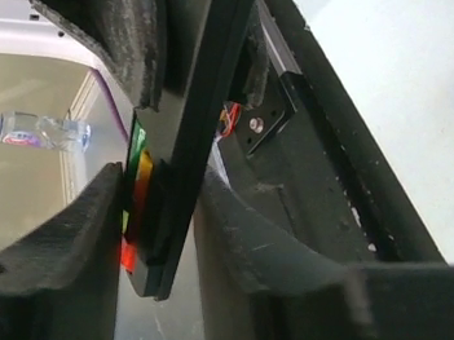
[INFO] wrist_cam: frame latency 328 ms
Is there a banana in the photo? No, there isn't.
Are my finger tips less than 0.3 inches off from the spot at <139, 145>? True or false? false
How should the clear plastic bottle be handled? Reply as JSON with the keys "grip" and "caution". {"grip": "gentle, around the body", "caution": "avoid squeezing hard, as thin plastic can crumple"}
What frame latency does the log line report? 328 ms
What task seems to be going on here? A gripper seems to be picking up or moving a dark object with brightly coloured parts.
